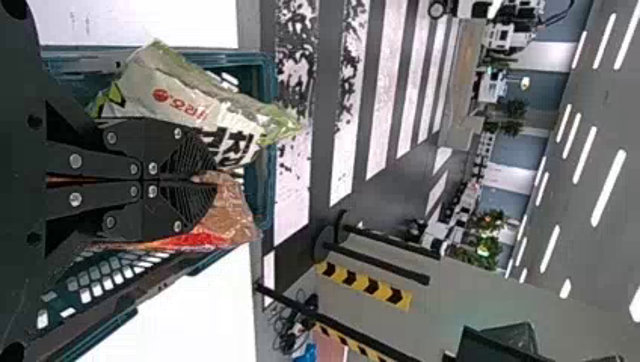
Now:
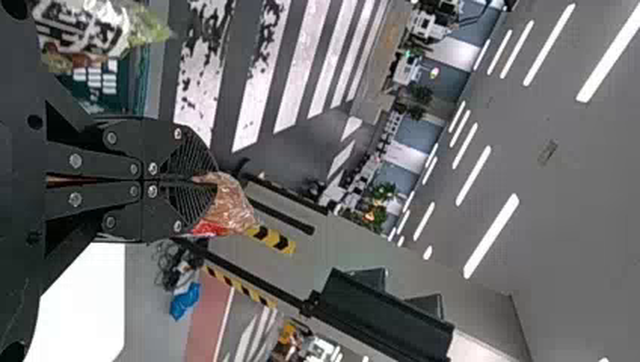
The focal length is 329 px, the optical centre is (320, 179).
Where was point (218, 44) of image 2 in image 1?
[305, 107]
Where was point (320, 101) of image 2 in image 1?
[407, 139]
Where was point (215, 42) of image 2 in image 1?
[302, 106]
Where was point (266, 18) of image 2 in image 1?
[345, 73]
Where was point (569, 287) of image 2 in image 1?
out of view
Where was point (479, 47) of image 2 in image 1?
[574, 43]
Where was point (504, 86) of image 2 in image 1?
[622, 78]
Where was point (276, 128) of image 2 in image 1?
[368, 175]
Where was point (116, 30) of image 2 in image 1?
[248, 138]
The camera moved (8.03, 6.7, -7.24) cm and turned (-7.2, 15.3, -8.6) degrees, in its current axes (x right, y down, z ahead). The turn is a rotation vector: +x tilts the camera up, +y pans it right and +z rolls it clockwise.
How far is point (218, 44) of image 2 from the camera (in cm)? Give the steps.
Same point in image 1: (305, 107)
Lens distortion: small
Corrected for the turn = (305, 107) rotated by (7.2, -15.3, 8.6) degrees = (227, 49)
Shift in x = 227 - 218 = 9 px, too small to triangulate
Estimated depth ≈ 195.6 cm
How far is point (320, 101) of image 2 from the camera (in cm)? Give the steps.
Same point in image 1: (407, 139)
Lens distortion: small
Corrected for the turn = (407, 139) rotated by (7.2, -15.3, 8.6) degrees = (326, 105)
Shift in x = 326 - 320 = 6 px, too small to triangulate
Estimated depth ≈ 437.7 cm
